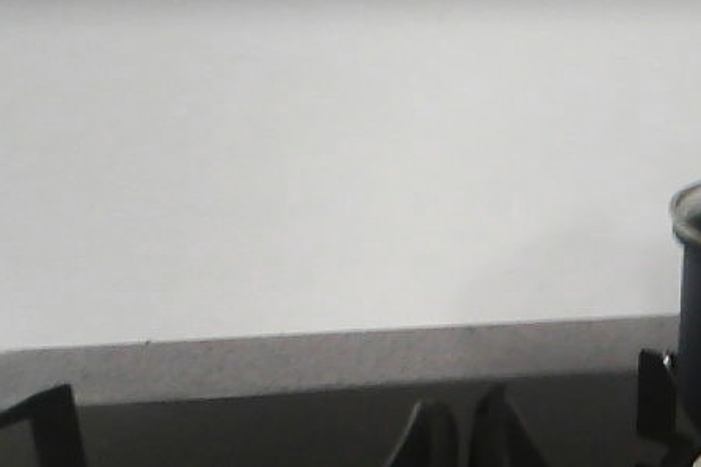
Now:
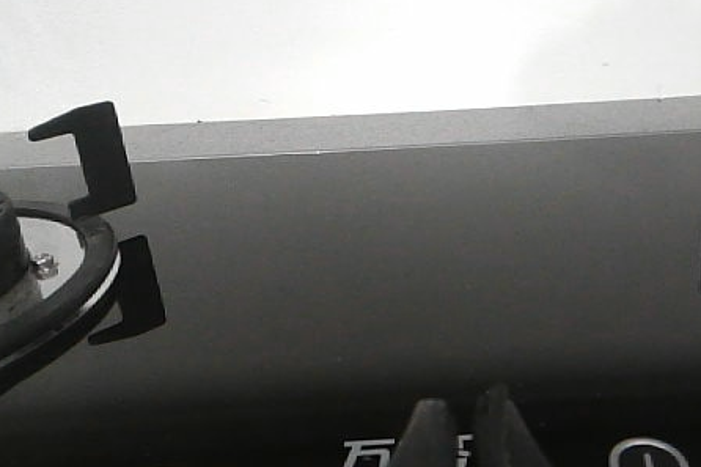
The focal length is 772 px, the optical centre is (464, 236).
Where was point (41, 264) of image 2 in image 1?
out of view
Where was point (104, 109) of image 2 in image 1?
[60, 393]
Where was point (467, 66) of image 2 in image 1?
[411, 290]
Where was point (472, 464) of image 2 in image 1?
on the gripper
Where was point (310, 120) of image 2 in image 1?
[259, 340]
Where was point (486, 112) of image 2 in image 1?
[429, 334]
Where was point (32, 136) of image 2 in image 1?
out of view
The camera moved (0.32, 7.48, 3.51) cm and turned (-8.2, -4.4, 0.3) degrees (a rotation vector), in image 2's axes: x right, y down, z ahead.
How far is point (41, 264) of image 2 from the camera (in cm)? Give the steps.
Match in image 1: out of view, so can't triangulate
Estimated depth ≈ 31.5 cm
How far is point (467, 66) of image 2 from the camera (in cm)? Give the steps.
Match in image 1: (411, 290)
Lens distortion: small
Without the rotation = (411, 290) rotated by (8.2, 4.4, -0.3) degrees = (470, 179)
Shift in y = 179 - 66 = 113 px
Pixels from centre = 179 - 236 = -57 px
Depth = (focal length * move down - pixels from centre * move ahead) / shift = (772 * 7.48 - (-57) * 3.51) / 113 = (5774.56 - (-200.07)) / 113 = 5974.63 / 113 = 52.9 cm
